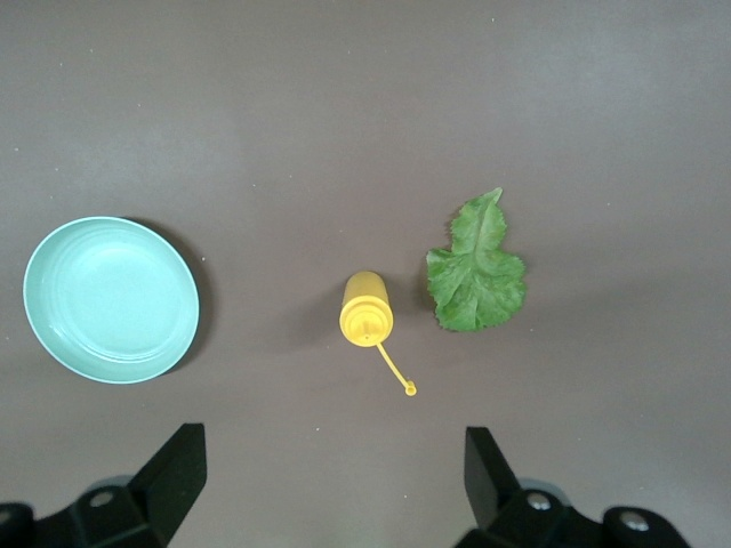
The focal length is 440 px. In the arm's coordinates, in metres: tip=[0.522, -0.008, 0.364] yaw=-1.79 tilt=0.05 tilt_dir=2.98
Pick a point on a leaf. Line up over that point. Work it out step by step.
Leaf: at (475, 279)
Going straight down, the gripper lands at: (353, 295)
Gap right in the image ≈ 0.140 m
Gap up in the image ≈ -0.005 m (measured parallel to the ground, though from here the point appears above the landing spot)
Image right, in the arm's axes = (cos(yaw), sin(yaw)) = (cos(-1.79), sin(-1.79)) = (-0.217, -0.976)
Image up, in the arm's axes = (-sin(yaw), cos(yaw)) = (0.976, -0.217)
Move = gap right × image right + gap up × image up = 0.140 × (-0.217, -0.976) + (-0.005) × (0.976, -0.217) = (-0.035, -0.136) m
New position = tip + move = (0.522, -0.008) + (-0.035, -0.136) = (0.487, -0.144) m
Length of the move = √((-0.035)² + (-0.136)²) = 0.140 m
Already lined up (within 0.02 m)? 0.140 ≥ 0.02, so no
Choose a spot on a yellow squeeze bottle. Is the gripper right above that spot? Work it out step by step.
Yellow squeeze bottle: at (367, 316)
Going straight down, the gripper lands at: (353, 295)
Gap right in the image ≈ 0.012 m
Gap up in the image ≈ -0.012 m
Image right, in the arm's axes = (cos(yaw), sin(yaw)) = (cos(-1.79), sin(-1.79)) = (-0.217, -0.976)
Image up, in the arm's axes = (-sin(yaw), cos(yaw)) = (0.976, -0.217)
Move = gap right × image right + gap up × image up = 0.012 × (-0.217, -0.976) + (-0.012) × (0.976, -0.217) = (-0.014, -0.009) m
New position = tip + move = (0.522, -0.008) + (-0.014, -0.009) = (0.508, -0.017) m
Length of the move = √((-0.014)² + (-0.009)²) = 0.017 m
Lined up (within 0.02 m)? 0.017 < 0.02, so yes
